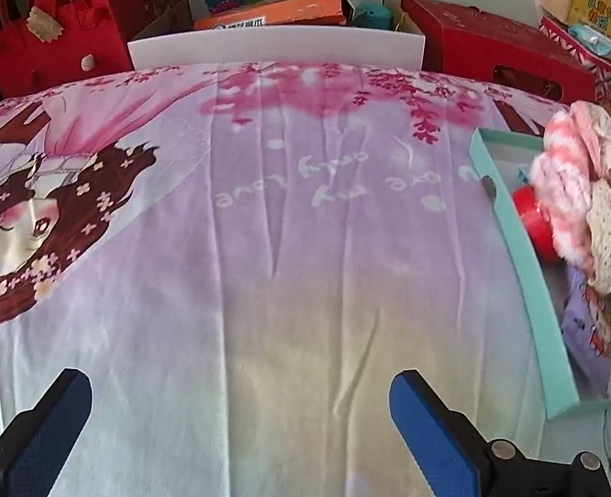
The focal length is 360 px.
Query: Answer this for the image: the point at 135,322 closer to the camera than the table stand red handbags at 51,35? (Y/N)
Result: Y
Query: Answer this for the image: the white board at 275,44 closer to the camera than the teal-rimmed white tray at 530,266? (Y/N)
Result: N
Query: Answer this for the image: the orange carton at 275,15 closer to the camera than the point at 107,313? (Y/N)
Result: N
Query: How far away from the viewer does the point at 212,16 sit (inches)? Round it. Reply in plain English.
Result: From the lens, the point at 212,16 is about 19 in away.
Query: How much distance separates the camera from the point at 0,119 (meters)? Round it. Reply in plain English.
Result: Along the camera's viewing axis, the point at 0,119 is 0.34 m out.
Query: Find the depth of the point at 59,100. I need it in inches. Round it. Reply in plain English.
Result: The distance from the camera to the point at 59,100 is 14 in.
